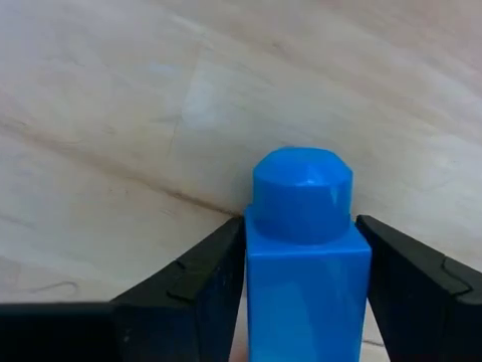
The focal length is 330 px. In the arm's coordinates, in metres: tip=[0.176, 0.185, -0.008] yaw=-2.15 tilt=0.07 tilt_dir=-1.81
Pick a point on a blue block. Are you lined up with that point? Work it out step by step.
Blue block: at (308, 247)
Spot straight below the gripper: (308, 235)
Error right in the picture: about -0.004 m
Error up in the picture: about 0.010 m, ignoring height (the point only appears below the landing spot because of the viewpoint)
Picture right, in the arm's axes = (cos(yaw), sin(yaw)) = (cos(-2.15), sin(-2.15)) = (-0.547, -0.837)
Picture up, in the arm's axes = (-sin(yaw), cos(yaw)) = (0.837, -0.547)
Move = error right * picture right + error up * picture up = -0.004 * (-0.547, -0.837) + 0.010 * (0.837, -0.547) = (0.011, -0.002) m
Target = tip + move = (0.176, 0.185) + (0.011, -0.002) = (0.187, 0.183) m
Length of the move = sqrt(0.011^2 + (-0.002)^2) = 0.011 m
Lined up (within 0.02 m)? 0.011 < 0.02, so yes
